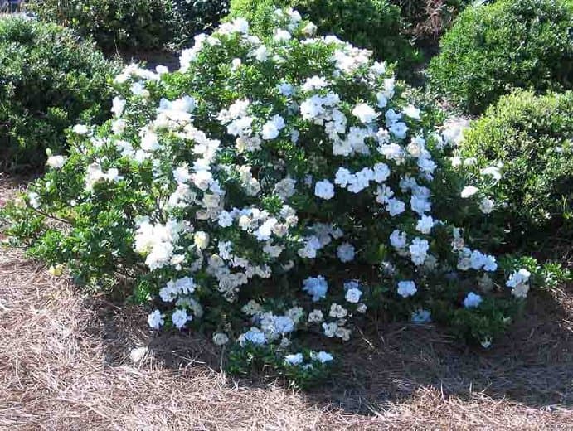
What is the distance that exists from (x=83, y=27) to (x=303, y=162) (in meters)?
3.88

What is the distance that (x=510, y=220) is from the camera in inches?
145

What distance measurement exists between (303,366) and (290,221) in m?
0.56

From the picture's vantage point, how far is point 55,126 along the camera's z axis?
454 cm

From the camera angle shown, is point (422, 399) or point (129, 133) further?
point (129, 133)

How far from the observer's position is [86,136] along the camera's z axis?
3639mm

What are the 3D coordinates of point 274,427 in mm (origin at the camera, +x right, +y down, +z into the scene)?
(-42, 769, 2756)

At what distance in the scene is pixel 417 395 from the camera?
9.59 ft

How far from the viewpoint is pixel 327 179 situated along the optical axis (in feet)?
10.3

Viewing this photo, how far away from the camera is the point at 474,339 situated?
3193 millimetres

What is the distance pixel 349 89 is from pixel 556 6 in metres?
2.45

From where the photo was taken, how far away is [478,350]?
321 centimetres

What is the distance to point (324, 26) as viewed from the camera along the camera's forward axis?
17.3 ft

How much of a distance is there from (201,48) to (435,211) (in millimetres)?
1285

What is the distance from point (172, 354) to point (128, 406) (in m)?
0.31

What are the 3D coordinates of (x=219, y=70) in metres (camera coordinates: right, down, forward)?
(-0.30, -0.64, 3.36)

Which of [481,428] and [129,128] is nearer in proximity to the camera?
[481,428]

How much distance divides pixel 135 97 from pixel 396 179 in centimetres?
123

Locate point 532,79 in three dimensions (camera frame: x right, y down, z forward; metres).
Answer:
(1.60, -0.89, 4.94)

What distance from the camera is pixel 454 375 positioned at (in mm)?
3055
